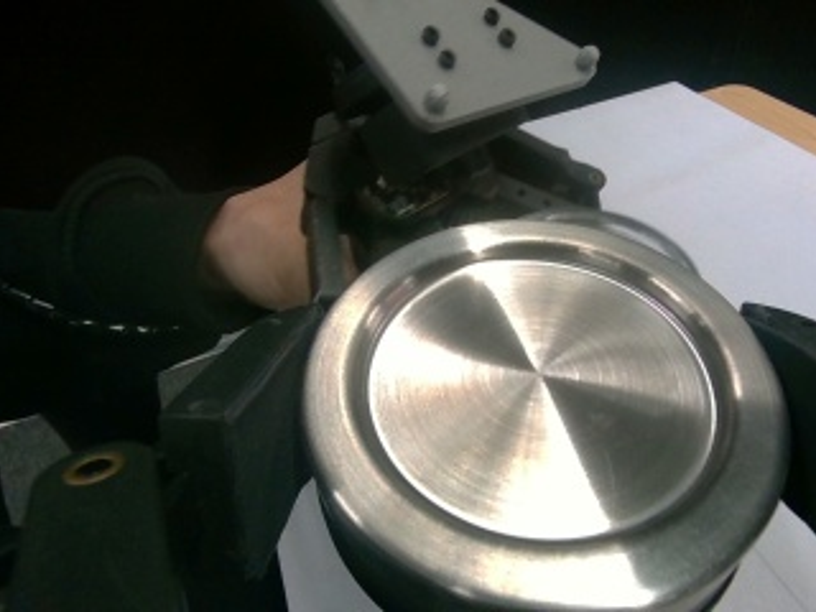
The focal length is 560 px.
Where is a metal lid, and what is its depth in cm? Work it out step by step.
Position in the image: (544, 404)
Endpoints: (307, 415), (781, 415)
Span in pixels = 781 - 307 = 474 px
Real span: about 6.3 cm
Distance = focal length * real span / span in pixels = 560 * 6.3 / 474 = 7.4 cm
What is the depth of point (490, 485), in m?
0.068
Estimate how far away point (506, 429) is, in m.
0.073
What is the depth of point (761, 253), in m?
0.399
